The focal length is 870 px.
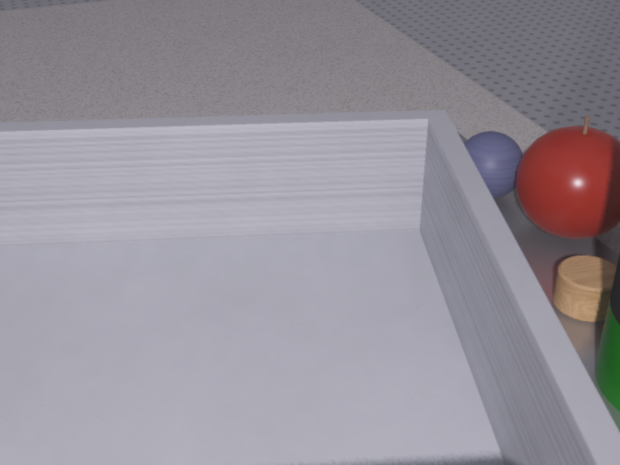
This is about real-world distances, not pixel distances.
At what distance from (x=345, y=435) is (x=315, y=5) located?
2.111ft

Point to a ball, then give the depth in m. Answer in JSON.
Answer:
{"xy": [495, 160], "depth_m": 0.529}

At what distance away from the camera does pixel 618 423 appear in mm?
383

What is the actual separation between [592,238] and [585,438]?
266 mm

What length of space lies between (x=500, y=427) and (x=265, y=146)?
0.669ft

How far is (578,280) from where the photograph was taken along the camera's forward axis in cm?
44.1

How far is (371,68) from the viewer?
2.509 ft

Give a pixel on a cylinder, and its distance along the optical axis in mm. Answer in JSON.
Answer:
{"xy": [584, 287], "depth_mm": 436}

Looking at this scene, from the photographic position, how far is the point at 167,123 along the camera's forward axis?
0.474 m

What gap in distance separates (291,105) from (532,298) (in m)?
0.394

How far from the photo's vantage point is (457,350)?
42.1 cm

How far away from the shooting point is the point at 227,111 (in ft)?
2.242

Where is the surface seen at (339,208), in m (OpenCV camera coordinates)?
(0.017, -0.014, 0.505)

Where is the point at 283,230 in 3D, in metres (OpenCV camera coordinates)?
(-0.015, -0.001, 0.509)

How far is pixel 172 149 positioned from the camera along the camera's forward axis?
477 millimetres

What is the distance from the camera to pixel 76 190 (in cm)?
48.5
